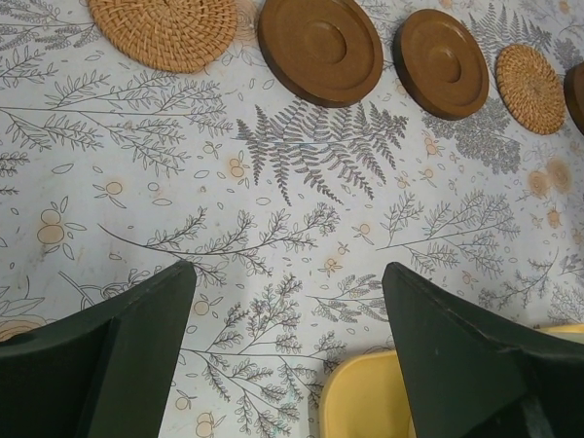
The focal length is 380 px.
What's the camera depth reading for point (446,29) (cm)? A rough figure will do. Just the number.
37
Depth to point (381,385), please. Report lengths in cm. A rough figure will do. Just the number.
26
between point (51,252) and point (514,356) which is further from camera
point (51,252)
